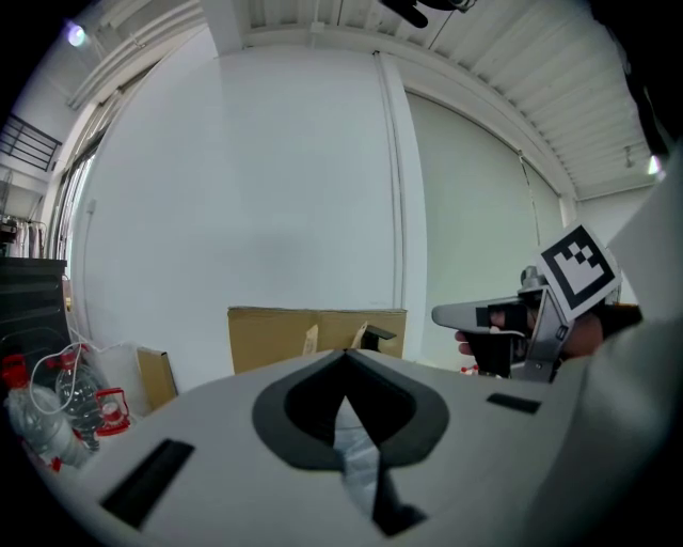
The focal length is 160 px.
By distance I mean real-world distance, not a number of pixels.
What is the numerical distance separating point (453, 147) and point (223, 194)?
1.419 meters

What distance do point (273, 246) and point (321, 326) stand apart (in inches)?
12.27

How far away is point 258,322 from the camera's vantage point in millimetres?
481

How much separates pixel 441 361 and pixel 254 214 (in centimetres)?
121.0

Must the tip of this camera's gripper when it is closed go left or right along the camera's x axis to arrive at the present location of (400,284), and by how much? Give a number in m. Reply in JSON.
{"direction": "right", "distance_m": 0.206}

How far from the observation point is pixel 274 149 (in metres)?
0.516

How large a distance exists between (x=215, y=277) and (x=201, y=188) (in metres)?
0.364

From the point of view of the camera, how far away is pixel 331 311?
519 mm

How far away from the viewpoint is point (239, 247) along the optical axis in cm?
49.7

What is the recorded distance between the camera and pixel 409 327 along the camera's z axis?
557mm

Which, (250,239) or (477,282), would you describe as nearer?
(250,239)

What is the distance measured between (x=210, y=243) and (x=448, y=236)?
3.732 feet

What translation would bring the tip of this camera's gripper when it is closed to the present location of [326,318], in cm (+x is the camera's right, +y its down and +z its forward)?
(-6.2, 9.8, 39.7)

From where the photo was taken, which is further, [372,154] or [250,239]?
[372,154]

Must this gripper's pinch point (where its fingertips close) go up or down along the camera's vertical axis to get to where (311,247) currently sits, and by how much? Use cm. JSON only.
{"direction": "up", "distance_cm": 13.8}

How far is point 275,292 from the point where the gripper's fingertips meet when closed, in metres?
0.466

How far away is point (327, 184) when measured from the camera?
549 mm

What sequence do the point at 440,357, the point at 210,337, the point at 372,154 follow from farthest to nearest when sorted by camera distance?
1. the point at 440,357
2. the point at 372,154
3. the point at 210,337

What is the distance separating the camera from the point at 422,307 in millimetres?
565

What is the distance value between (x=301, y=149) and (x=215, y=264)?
1.786ft

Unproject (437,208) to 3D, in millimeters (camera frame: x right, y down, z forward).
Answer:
(537, -360, 804)

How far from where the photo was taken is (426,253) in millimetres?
573

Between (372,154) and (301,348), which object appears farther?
(372,154)

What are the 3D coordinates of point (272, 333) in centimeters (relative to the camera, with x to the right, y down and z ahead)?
(-22.9, 20.3, 48.4)

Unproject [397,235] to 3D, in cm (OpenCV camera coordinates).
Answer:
(20.7, -13.8, 58.0)

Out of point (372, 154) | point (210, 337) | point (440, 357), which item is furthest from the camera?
point (440, 357)

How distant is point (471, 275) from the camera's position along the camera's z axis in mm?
841
